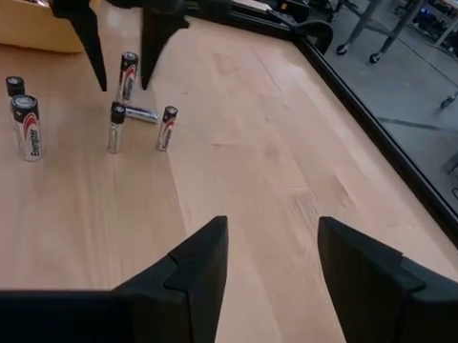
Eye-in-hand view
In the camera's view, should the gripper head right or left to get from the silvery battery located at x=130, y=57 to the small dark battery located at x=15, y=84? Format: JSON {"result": "left"}
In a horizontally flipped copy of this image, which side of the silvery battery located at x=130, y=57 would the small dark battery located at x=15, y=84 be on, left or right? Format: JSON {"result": "right"}
